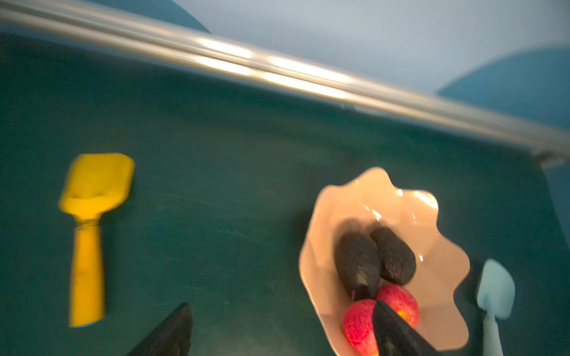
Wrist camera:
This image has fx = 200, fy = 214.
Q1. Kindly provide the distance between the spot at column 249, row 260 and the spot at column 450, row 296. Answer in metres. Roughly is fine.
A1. Close to 0.28 metres.

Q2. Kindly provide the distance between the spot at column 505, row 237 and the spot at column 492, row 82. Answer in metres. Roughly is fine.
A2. Close to 0.28 metres.

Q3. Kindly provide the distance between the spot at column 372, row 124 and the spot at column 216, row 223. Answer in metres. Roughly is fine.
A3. Close to 0.33 metres.

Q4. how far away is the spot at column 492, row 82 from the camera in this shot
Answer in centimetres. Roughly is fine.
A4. It's roughly 33 centimetres from the lens.

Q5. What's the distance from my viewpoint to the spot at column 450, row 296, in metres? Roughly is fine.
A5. The camera is 0.27 metres from the spot at column 450, row 296.

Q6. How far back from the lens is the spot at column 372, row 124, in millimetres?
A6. The camera is 393 millimetres from the spot at column 372, row 124.

